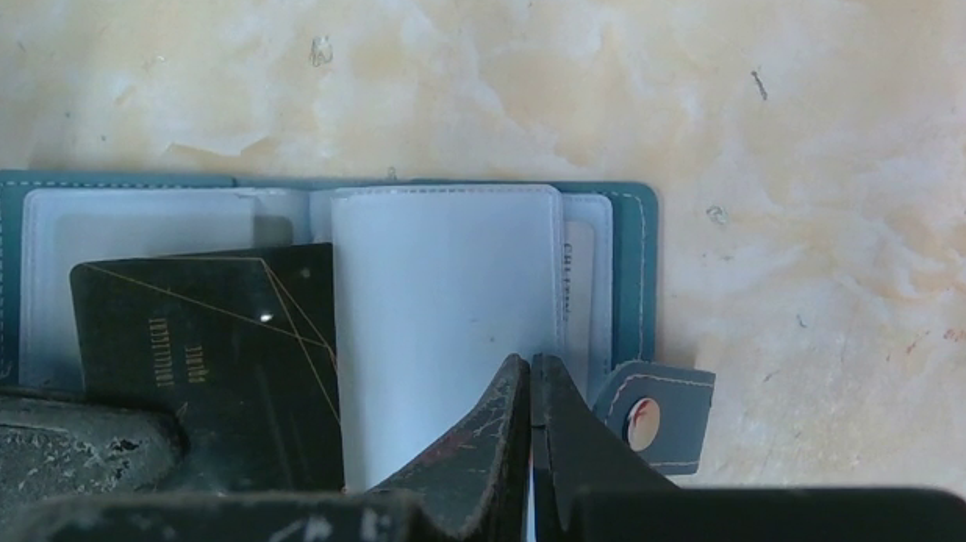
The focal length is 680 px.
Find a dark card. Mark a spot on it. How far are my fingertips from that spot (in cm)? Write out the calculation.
Where the fingertips would meet: pixel (535, 367), depth ≈ 14.9 cm
Dark card: pixel (205, 325), depth ≈ 14.5 cm
Ahead = object depth − fingertip depth = 14.5 − 14.9 = -0.4 cm
Right of the fingertips ≈ -7.1 cm
Down from the fingertips ≈ -0.9 cm
Straight-line distance = √(ahead² + right² + down²) = √((-0.4)² + (-7.1)² + (-0.9)²) = 7.2 cm
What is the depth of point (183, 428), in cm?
14.5
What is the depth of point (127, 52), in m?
0.171
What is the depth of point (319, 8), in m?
0.165
